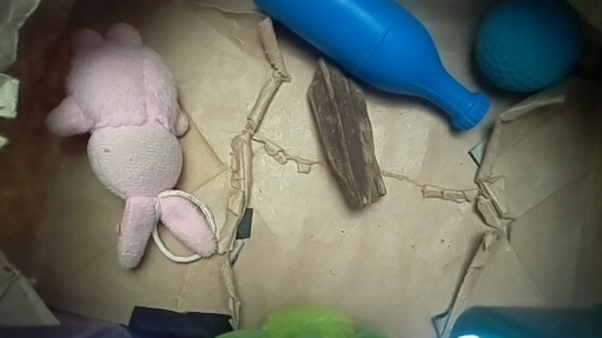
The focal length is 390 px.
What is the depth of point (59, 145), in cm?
17.7
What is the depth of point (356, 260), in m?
0.178
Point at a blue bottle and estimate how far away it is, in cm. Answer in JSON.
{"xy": [365, 28], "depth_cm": 15.0}
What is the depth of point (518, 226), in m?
0.175
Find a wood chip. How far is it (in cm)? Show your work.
Pixel: (346, 133)
Edges: (327, 63), (363, 208)
Span in the image = sqrt((363 - 327)**2 + (208 - 63)**2) = 149 px
True span ~ 6.6 cm
Depth = focal length * true span / span in the image = 390 * 6.6 / 149 = 17.3 cm
